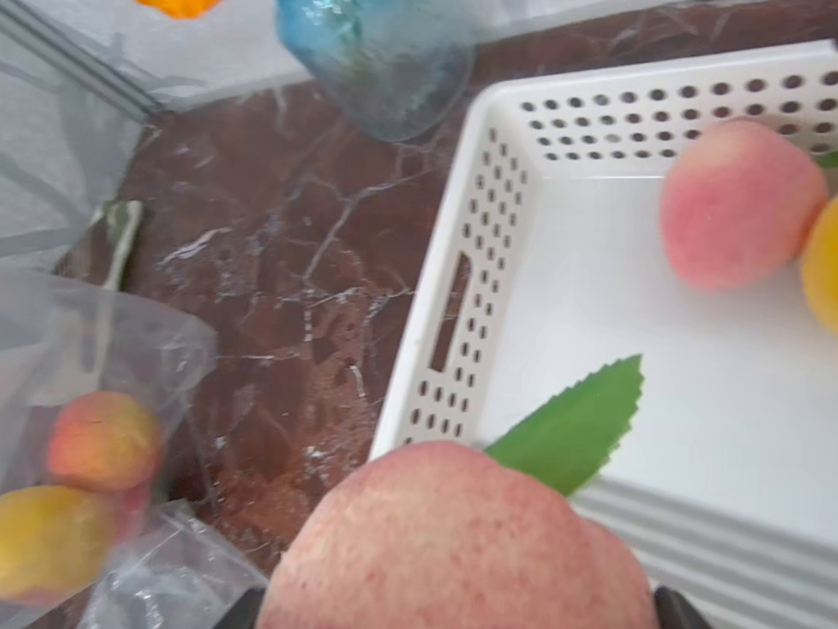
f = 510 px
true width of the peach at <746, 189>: 69 millimeters
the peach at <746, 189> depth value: 232 millimeters
